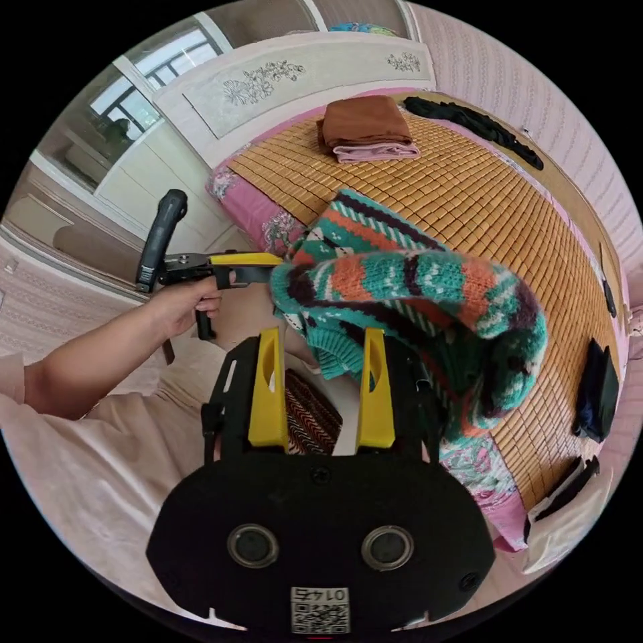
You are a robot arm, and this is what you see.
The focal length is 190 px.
The surface at (469, 248) lies at roughly 346 mm from the camera.
Measured in 3D, the distance from the surface at (329, 228) to the surface at (370, 429) is 367 mm.
In this photo, of the surface at (370, 429) and the surface at (329, 228), the one closer to the camera is the surface at (370, 429).
From the look of it, the surface at (362, 163) is 451 mm from the camera.
Looking through the camera, the surface at (293, 221) is about 448 mm away.
